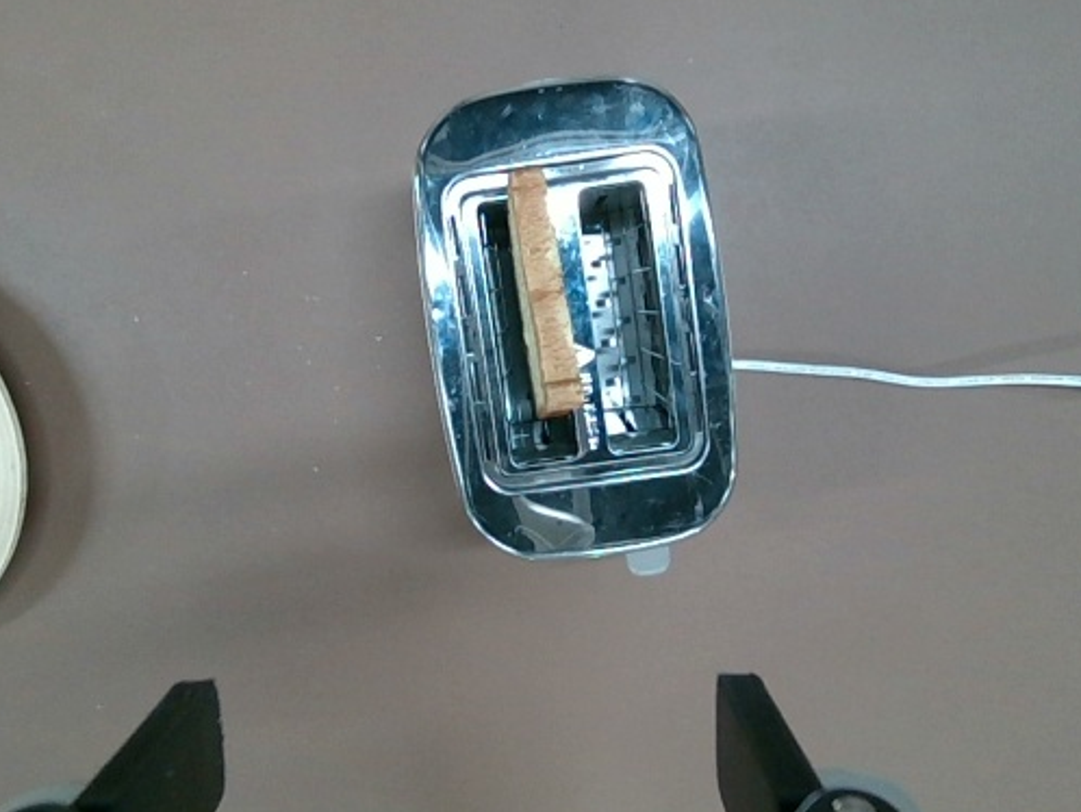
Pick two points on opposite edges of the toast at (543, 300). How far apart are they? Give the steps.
Physical size ≈ 12.0 cm
Opposite edges: (523, 170), (562, 417)
Apparent size = √((562 − 523)² + (417 − 170)²) = 250 px
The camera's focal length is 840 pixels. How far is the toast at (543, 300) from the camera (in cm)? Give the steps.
Distance = focal length × physical size / apparent size = 840 × 12.0 / 250 = 40.3 cm
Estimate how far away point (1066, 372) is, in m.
0.608
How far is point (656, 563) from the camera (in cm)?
52.5
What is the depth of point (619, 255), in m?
0.488
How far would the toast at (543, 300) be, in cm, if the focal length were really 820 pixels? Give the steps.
Distance = focal length × physical size / apparent size = 820 × 12.0 / 250 = 39.4 cm
